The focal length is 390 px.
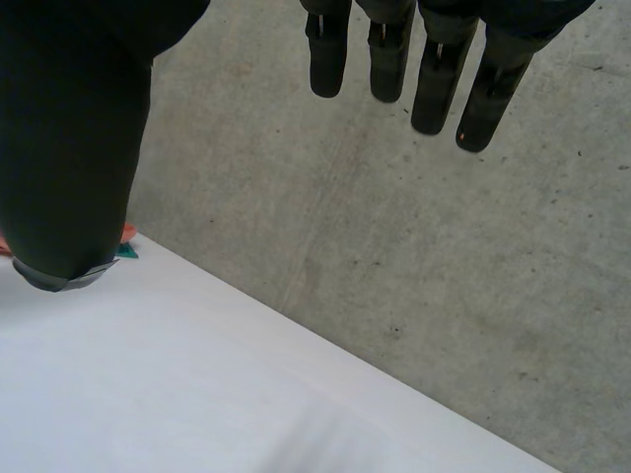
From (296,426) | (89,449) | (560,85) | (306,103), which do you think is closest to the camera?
(89,449)

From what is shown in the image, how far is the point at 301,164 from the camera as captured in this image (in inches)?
28.52

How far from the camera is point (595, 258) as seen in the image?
559mm

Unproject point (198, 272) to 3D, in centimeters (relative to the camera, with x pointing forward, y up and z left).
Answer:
(78.3, -7.9, 22.8)

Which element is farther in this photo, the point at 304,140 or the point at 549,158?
the point at 304,140

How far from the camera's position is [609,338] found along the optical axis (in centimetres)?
55.5

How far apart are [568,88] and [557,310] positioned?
1.084 ft

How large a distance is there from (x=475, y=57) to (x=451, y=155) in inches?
6.15

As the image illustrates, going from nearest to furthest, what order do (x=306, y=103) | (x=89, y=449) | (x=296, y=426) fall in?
(x=89, y=449) < (x=296, y=426) < (x=306, y=103)

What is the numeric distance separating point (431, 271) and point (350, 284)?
0.466ft

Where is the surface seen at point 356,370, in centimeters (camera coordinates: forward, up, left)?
(63.9, -22.5, -7.3)

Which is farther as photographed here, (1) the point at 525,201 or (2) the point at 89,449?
(1) the point at 525,201

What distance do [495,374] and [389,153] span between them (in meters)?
0.40

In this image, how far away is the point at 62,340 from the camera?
426 mm

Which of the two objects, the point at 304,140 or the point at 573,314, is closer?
the point at 573,314

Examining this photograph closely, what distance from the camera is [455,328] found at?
0.63m

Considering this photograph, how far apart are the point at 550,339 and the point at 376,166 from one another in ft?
1.26

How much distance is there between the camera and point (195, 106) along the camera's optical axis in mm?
807

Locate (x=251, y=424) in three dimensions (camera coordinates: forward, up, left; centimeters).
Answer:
(41.4, -20.5, 6.4)

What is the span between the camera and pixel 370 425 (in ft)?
1.64

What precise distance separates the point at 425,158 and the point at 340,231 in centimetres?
19.1

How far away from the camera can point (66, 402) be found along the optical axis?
0.35 m

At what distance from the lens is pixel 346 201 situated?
0.69 meters
